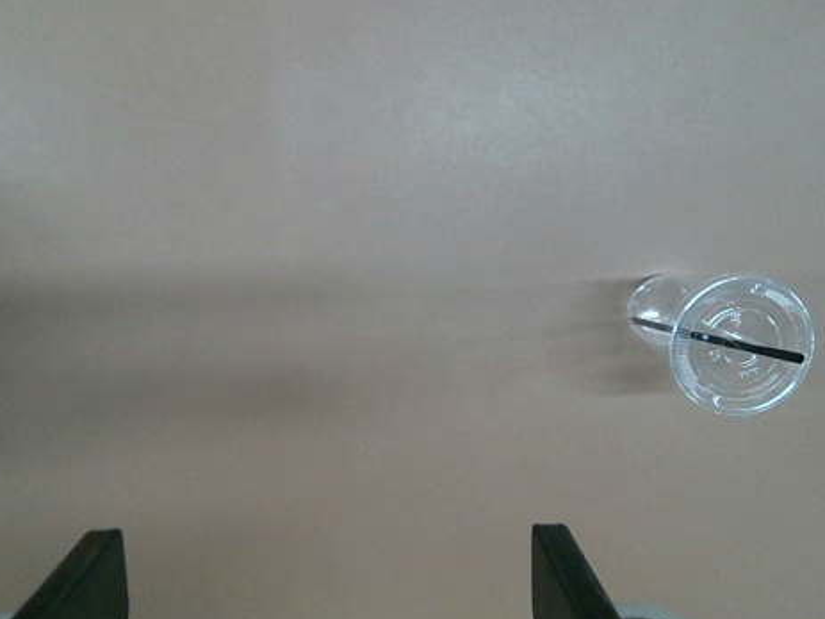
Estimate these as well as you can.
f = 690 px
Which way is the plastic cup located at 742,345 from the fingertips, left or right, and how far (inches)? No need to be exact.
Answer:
I'd say 10 inches to the right.
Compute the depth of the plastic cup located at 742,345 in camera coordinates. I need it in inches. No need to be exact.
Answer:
Close to 18 inches.
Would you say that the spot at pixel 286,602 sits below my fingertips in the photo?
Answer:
Yes.
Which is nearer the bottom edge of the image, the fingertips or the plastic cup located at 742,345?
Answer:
The fingertips are closer to the bottom edge than the plastic cup located at 742,345.
